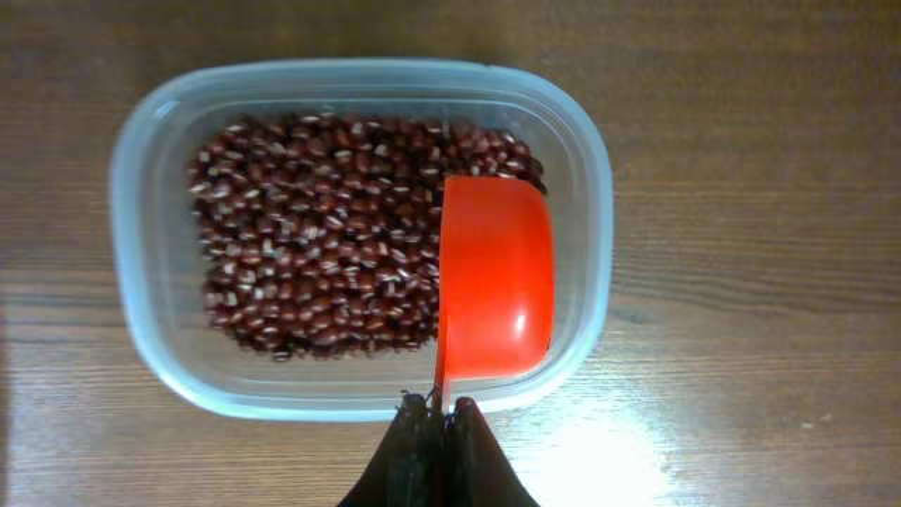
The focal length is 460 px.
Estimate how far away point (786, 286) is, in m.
0.237
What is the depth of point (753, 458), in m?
0.250
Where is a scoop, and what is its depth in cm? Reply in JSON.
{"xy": [496, 314], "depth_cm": 11.8}
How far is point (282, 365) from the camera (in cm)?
17.8
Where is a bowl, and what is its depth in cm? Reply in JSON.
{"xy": [232, 382], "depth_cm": 16.0}
